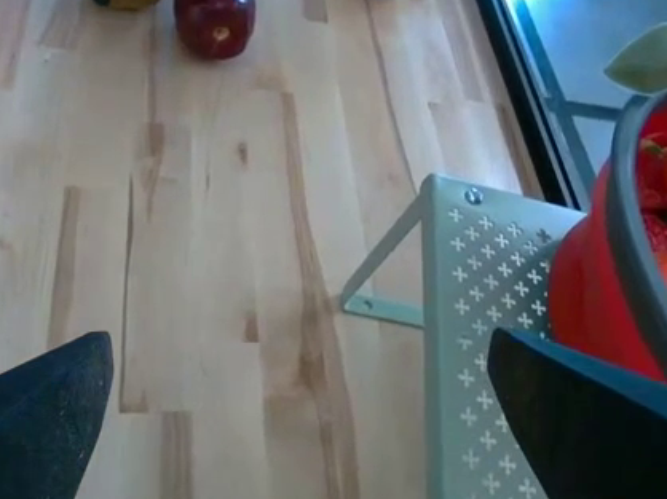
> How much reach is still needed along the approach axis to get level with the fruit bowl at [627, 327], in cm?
I'd say 5.3 cm.
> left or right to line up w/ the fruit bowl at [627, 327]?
The fruit bowl at [627, 327]? right.
